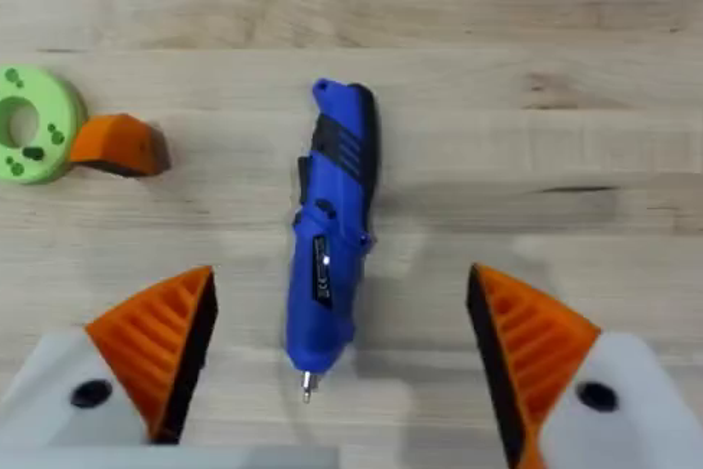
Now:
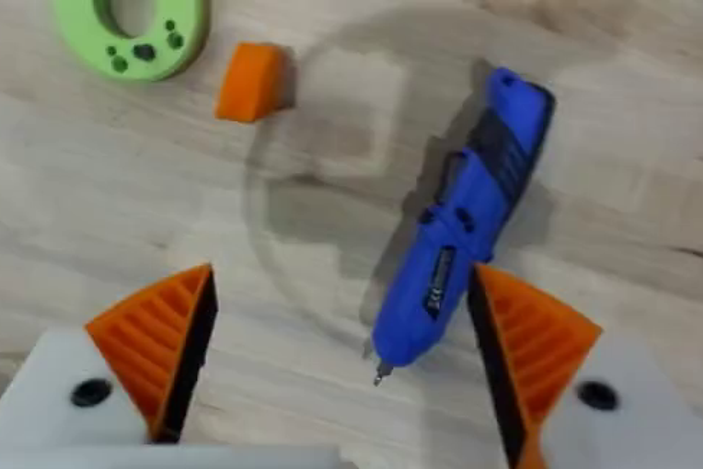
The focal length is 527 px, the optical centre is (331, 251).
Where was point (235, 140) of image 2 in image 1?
[129, 210]
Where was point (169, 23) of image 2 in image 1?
[50, 126]
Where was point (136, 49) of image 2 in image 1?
[25, 151]
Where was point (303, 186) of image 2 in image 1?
[197, 233]
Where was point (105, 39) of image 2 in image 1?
[4, 153]
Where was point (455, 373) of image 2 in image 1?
[393, 374]
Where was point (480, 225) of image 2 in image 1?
[341, 209]
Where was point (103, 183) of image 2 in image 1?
[27, 280]
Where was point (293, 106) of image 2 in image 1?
[170, 167]
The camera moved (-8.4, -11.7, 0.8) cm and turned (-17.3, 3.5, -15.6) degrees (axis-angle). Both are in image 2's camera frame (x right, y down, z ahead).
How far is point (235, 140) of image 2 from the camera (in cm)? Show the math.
Same point in image 1: (129, 210)
Lens distortion: small
Without the rotation = (129, 210) rotated by (17.3, -3.5, 15.6) degrees = (115, -27)
Shift in y = -27 - 140 = -167 px
Pixels from centre = -27 - 251 = -278 px
Depth = (focal length * move down - pixels from centre * move ahead) / shift = (527 * (-11.7) - (-278) * 0.8) / (-167) = (-6165.9 - (-222.4)) / (-167) = -5943.5 / (-167) = 35.6 cm
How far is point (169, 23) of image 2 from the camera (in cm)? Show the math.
Same point in image 1: (50, 126)
Lens distortion: small
Without the rotation = (50, 126) rotated by (17.3, -3.5, 15.6) degrees = (36, -164)
Shift in y = -164 - 23 = -187 px
Pixels from centre = -164 - 251 = -415 px
Depth = (focal length * move down - pixels from centre * move ahead) / shift = (527 * (-11.7) - (-415) * 0.8) / (-187) = (-6165.9 - (-332)) / (-187) = -5833.9 / (-187) = 31.2 cm
